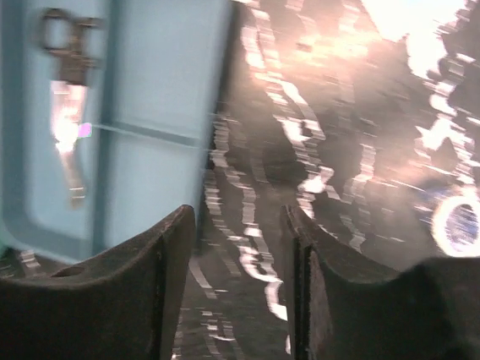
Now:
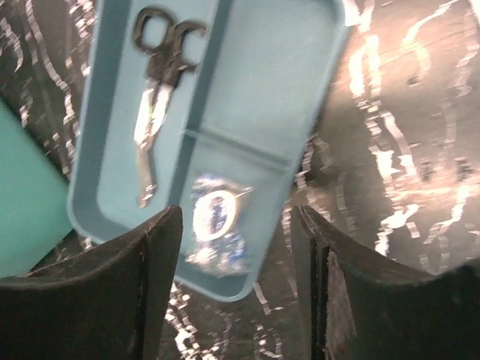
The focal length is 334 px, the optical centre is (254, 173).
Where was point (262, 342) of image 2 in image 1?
[212, 328]
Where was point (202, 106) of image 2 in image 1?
[112, 99]
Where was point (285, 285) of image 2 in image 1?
[222, 266]
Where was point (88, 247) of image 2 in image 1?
[28, 259]
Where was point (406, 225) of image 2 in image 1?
[325, 189]
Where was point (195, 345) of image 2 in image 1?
hidden
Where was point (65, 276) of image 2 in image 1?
on the gripper
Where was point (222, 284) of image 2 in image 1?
hidden
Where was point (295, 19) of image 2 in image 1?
[185, 2]
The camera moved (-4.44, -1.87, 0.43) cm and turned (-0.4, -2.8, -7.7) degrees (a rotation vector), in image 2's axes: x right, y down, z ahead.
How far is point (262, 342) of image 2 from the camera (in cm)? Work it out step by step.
Match in image 1: (212, 328)
Lens distortion: small
With the camera's turn undone = (212, 328) rotated by (0.4, 2.8, 7.7) degrees = (209, 318)
Disparity in x = 209 - 262 = -53 px
Pixels from centre = 209 - 254 = -45 px
Depth = (focal length · move right - pixels from centre · move ahead) / disparity = (334 · (-4.44) - (-45) · 0.43) / (-53) = (-1482.96 - (-19.35)) / (-53) = -1463.61 / (-53) = 27.6 cm
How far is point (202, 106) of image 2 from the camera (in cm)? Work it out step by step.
Match in image 1: (112, 99)
Lens distortion: small
With the camera's turn undone = (112, 99) rotated by (0.4, 2.8, 7.7) degrees = (142, 81)
Disparity in x = 142 - 202 = -60 px
Pixels from centre = 142 - 254 = -112 px
Depth = (focal length · move right - pixels from centre · move ahead) / disparity = (334 · (-4.44) - (-112) · 0.43) / (-60) = (-1482.96 - (-48.16)) / (-60) = -1434.8 / (-60) = 23.9 cm
